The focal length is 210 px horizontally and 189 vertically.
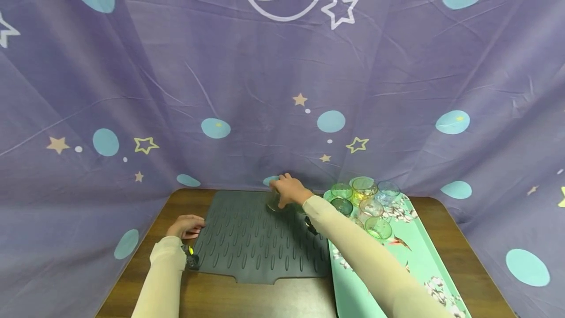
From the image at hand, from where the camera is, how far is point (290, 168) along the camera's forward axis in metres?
0.695

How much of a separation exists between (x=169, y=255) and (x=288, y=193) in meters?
0.304

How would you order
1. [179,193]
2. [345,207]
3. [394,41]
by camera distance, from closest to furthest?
[394,41] < [345,207] < [179,193]

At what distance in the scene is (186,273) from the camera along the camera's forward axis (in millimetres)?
572

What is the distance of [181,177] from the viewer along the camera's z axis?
0.738 m

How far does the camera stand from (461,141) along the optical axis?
22.37 inches

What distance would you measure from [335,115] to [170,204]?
0.656 meters

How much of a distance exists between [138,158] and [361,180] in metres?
0.704

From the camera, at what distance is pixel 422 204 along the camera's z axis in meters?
0.769

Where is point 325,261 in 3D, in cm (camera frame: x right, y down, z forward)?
(10.3, 32.0, 59.0)

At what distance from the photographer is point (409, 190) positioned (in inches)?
29.90

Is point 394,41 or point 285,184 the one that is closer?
point 394,41

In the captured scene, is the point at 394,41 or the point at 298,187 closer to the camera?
the point at 394,41

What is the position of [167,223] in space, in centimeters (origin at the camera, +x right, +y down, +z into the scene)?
(-40.0, 23.6, 69.9)

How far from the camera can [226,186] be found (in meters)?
0.802

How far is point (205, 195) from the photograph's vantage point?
0.805 metres

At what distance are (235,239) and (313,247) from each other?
0.241 meters

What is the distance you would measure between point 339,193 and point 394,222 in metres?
0.203

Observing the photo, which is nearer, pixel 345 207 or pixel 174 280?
pixel 174 280

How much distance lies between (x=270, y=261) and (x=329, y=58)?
1.955 feet

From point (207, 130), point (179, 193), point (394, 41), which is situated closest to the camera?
point (394, 41)

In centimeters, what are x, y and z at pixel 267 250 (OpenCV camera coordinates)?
(-6.2, 30.1, 62.2)

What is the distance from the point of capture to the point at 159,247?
474 mm
